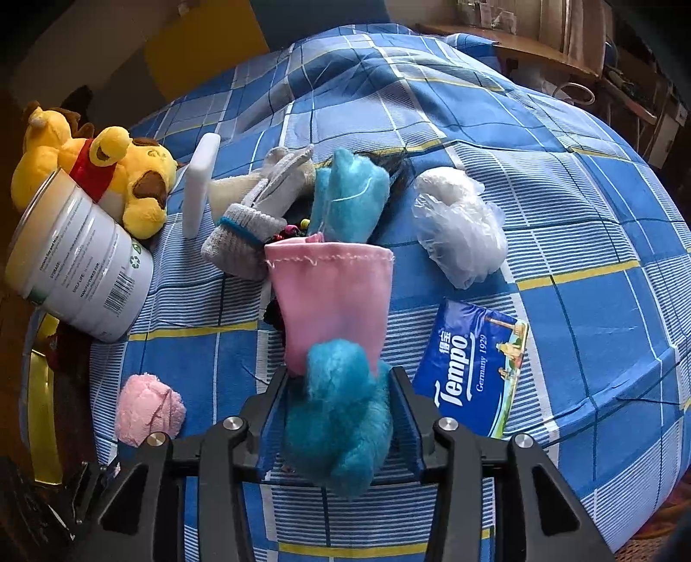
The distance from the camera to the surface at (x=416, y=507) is 10.9 cm.
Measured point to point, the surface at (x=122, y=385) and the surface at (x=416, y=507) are 26.9 cm apart.
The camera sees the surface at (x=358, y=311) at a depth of 9.3 cm.
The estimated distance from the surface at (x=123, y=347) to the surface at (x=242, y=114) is 46.6 cm.
